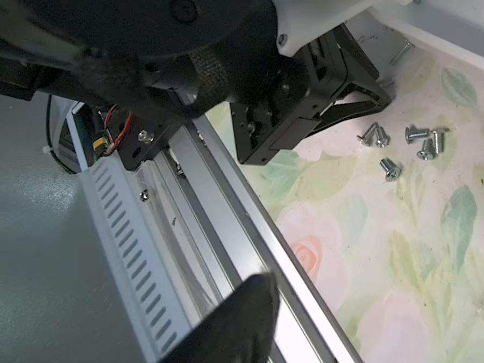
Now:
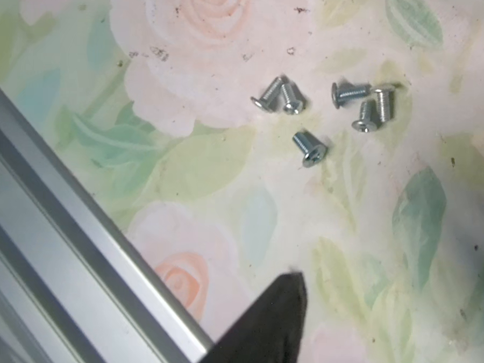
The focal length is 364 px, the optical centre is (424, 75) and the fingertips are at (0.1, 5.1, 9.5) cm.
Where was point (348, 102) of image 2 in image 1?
[415, 140]
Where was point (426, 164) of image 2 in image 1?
[464, 183]
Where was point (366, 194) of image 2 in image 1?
[424, 202]
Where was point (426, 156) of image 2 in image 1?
[464, 177]
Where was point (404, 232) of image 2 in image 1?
[448, 229]
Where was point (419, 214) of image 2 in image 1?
[458, 217]
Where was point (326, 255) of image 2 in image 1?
[396, 242]
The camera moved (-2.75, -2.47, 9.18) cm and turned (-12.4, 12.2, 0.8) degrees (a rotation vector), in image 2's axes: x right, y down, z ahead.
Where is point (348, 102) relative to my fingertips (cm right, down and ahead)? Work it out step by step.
Match in image 1: (415, 140)
Lens distortion: small, but non-square pixels can throw off triangulation
Depth by eye ≈ 17.6 cm
Right of the camera = (x - centre x) · depth / focal length = (348 - 424) · 17.6 / 364 = -3.7 cm
Down from the camera = (y - centre y) · depth / focal length = (102 - 75) · 17.6 / 364 = 1.3 cm
Offset = (right, down, depth) - fingertips = (-3.7, 1.3, 17.6) - (0.1, 5.1, 9.5) = (-3.8, -3.8, 8.1) cm
Between the fingers? no
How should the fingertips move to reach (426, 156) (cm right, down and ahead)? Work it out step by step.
Match in image 1: (464, 177)
Lens distortion: small
Corrected for the turn = (464, 177) rotated by (12.4, -12.2, -0.8) degrees = (387, 95)
Parallax in y = 95 - 156 = -61 px
Pixels from centre = 95 - 75 = 20 px
Depth = (focal length · move down - pixels from centre · move ahead) / parallax = (364 · (-2.47) - 20 · 9.18) / (-61) = (-899.08 - 183.6) / (-61) = -1082.68 / (-61) = 17.7 cm
Right of the camera ≈ 0.1 cm
Down from the camera ≈ 3.6 cm
Offset = (right, down, depth) - fingertips = (0.1, 3.6, 17.7) - (0.1, 5.1, 9.5) = (0.0, -1.5, 8.2) cm
Between the fingers? no
